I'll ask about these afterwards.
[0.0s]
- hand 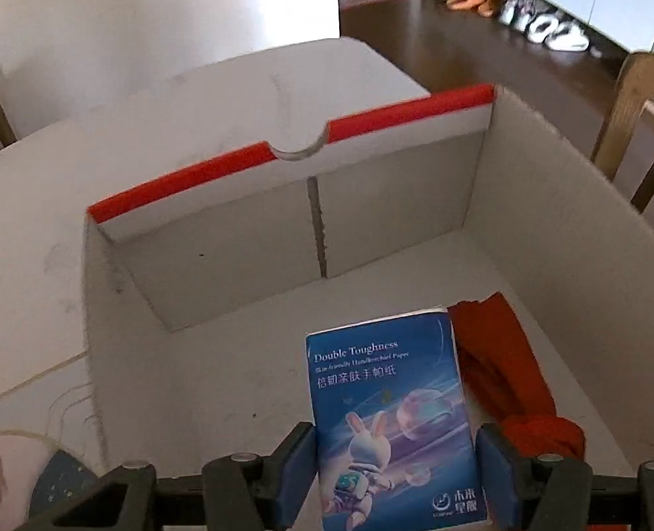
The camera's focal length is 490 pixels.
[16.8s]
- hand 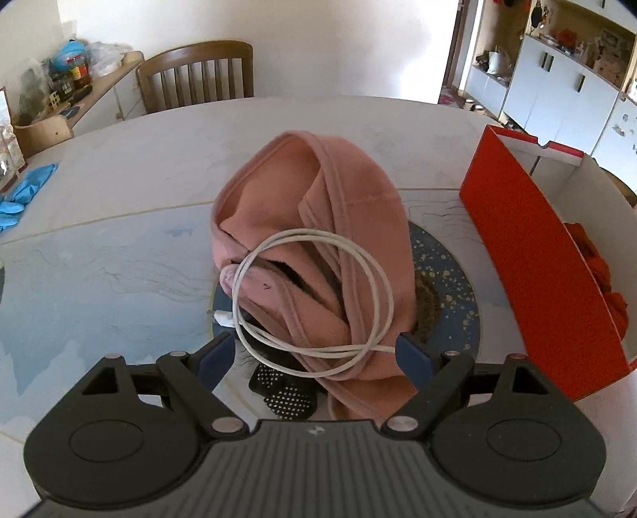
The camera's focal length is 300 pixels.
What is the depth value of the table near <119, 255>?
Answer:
Roughly 28.2cm
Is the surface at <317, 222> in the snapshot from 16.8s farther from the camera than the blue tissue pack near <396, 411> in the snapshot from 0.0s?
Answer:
Yes
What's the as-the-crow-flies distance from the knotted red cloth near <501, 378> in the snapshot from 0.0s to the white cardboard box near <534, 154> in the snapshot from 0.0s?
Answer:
Roughly 10.9cm
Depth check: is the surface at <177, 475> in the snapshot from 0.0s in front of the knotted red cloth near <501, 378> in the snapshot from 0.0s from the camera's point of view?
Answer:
Yes
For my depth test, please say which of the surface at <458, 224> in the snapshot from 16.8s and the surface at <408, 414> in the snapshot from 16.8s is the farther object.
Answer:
The surface at <458, 224> in the snapshot from 16.8s
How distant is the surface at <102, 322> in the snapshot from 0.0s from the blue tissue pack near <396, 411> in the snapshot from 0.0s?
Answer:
Roughly 11.5cm
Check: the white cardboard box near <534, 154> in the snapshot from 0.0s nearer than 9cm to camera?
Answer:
No
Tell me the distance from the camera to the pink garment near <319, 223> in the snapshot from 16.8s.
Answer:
Roughly 19.9cm
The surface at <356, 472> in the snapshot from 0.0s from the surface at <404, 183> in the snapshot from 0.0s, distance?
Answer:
Roughly 16.3cm
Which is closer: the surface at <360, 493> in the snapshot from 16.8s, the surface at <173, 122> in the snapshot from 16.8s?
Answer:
The surface at <360, 493> in the snapshot from 16.8s
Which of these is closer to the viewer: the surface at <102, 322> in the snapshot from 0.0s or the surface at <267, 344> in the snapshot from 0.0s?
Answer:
The surface at <102, 322> in the snapshot from 0.0s
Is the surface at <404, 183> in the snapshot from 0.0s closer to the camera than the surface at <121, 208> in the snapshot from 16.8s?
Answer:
Yes
